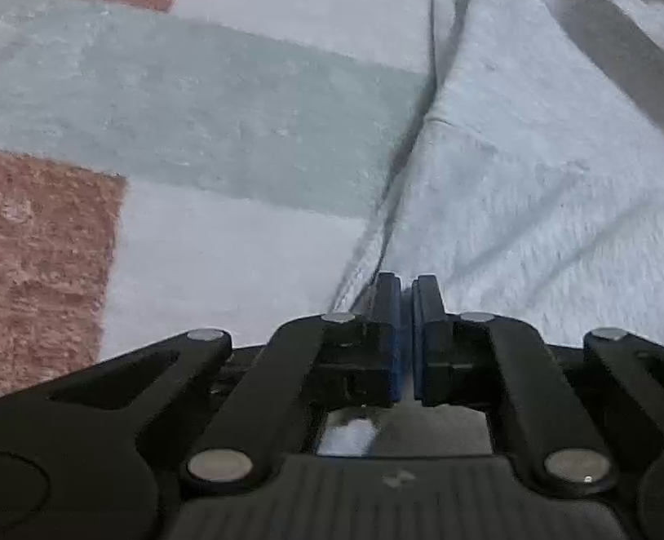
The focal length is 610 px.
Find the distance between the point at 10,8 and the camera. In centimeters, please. 16.7
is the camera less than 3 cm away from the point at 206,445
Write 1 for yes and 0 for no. 0
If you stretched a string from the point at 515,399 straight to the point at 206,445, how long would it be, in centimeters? 4.0
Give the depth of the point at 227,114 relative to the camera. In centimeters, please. 18.2
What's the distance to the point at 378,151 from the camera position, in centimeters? 19.7
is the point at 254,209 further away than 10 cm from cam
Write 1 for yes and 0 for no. 1
